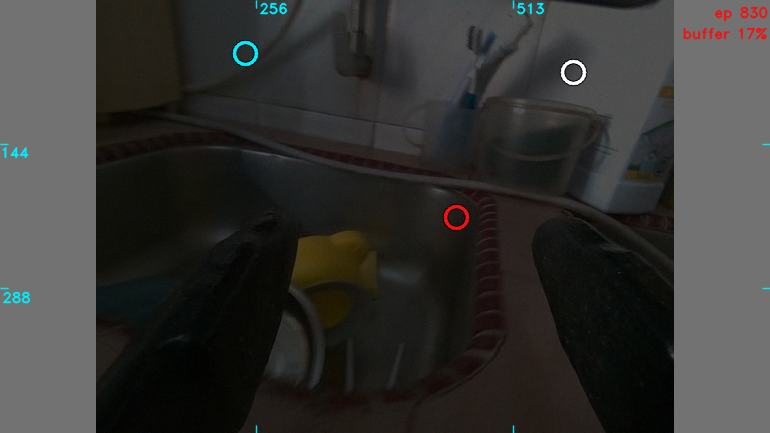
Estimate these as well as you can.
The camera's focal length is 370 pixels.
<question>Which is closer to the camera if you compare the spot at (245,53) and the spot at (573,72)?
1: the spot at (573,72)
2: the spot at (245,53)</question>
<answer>1</answer>
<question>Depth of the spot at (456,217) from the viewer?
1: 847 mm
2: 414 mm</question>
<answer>2</answer>
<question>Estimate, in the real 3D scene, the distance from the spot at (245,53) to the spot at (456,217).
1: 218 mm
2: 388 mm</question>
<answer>2</answer>
